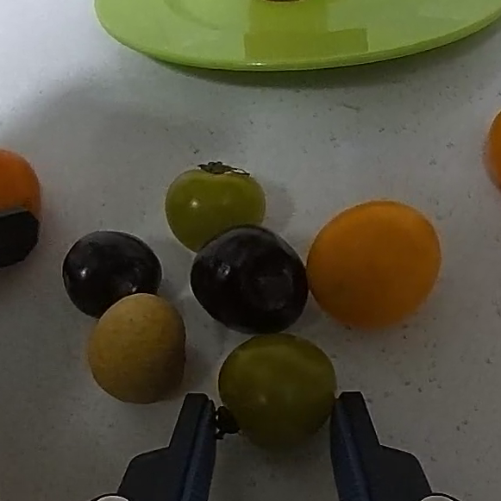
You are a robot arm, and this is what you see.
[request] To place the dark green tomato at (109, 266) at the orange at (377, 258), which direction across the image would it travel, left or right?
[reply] Right.
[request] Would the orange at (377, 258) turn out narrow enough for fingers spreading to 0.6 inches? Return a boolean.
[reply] False
